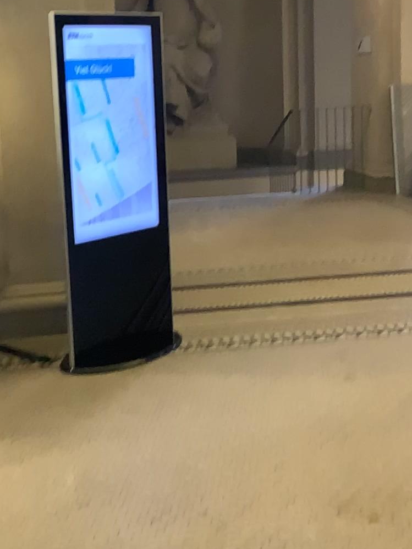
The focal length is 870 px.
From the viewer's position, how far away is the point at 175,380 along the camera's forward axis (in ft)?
14.3

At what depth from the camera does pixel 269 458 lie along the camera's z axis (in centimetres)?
349

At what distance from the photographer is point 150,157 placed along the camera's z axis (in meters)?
4.84

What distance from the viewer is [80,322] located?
4.45 meters

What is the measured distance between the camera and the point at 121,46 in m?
4.55

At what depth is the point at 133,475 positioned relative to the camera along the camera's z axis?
338cm

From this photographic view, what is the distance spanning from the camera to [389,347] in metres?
4.74

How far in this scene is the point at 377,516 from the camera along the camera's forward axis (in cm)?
307

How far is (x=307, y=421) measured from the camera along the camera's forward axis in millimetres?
3826
